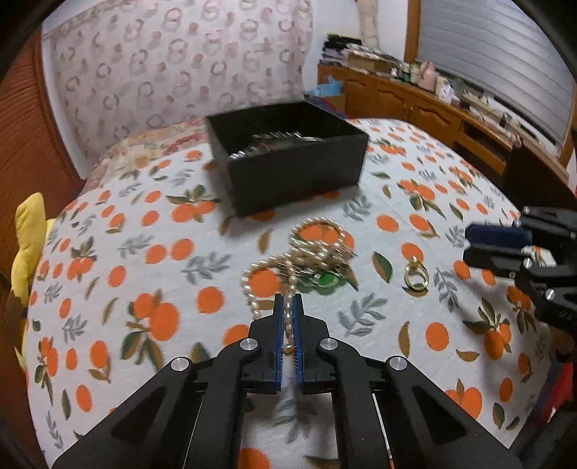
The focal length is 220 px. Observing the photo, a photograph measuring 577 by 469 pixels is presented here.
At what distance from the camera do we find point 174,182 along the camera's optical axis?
0.727 ft

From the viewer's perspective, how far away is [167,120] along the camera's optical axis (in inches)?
59.46

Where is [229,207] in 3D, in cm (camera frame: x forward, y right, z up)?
(19.3, -5.3, 3.4)

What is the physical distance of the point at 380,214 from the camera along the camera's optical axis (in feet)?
0.619

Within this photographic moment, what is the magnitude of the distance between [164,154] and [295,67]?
1.582 metres

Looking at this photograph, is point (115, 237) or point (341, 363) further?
point (115, 237)

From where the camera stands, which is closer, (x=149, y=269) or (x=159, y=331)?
(x=159, y=331)

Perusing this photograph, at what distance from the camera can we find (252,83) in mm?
1598

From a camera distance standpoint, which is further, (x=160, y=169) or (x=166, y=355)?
(x=160, y=169)

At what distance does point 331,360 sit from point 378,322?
6.9 centimetres

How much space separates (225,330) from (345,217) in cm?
13.1

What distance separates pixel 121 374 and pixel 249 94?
2174 millimetres

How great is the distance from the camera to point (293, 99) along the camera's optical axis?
184.3 cm

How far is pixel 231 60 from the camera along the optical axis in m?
1.360

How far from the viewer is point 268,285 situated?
0.145 m

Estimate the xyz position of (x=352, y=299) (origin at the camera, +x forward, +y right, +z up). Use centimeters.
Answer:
(13.8, 4.2, -3.6)

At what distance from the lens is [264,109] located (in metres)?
0.229

